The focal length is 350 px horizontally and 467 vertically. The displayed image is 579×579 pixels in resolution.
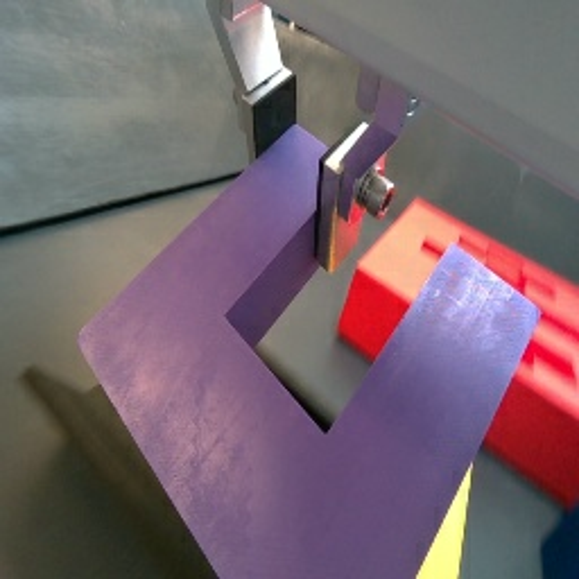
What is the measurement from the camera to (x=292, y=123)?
0.144 metres

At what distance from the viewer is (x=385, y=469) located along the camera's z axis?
88mm

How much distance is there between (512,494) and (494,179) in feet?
1.175

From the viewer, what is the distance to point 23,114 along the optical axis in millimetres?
292

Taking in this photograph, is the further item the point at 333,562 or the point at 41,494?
the point at 41,494

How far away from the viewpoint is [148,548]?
0.515ft

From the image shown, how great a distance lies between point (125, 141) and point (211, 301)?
0.309 metres

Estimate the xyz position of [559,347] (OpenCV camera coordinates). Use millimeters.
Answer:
(226, 36, 286)

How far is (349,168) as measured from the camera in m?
0.110

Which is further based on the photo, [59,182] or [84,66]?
[84,66]

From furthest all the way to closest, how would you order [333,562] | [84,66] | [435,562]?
[84,66] → [435,562] → [333,562]

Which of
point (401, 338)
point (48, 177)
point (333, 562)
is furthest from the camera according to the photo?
point (48, 177)

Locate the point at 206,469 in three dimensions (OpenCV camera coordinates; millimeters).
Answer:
(-19, 34, 90)

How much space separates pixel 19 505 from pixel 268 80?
0.172m

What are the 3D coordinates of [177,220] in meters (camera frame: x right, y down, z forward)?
(-0.109, -0.053, 0.365)

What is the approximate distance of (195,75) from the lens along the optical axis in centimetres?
46.4

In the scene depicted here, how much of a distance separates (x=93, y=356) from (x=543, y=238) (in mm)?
549

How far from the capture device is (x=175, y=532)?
0.135 m

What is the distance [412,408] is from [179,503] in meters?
0.063

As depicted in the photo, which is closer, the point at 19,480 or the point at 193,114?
the point at 19,480

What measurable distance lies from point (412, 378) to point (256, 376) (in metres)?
0.043

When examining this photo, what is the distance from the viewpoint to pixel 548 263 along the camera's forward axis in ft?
1.533

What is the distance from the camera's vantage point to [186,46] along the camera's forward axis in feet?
1.518
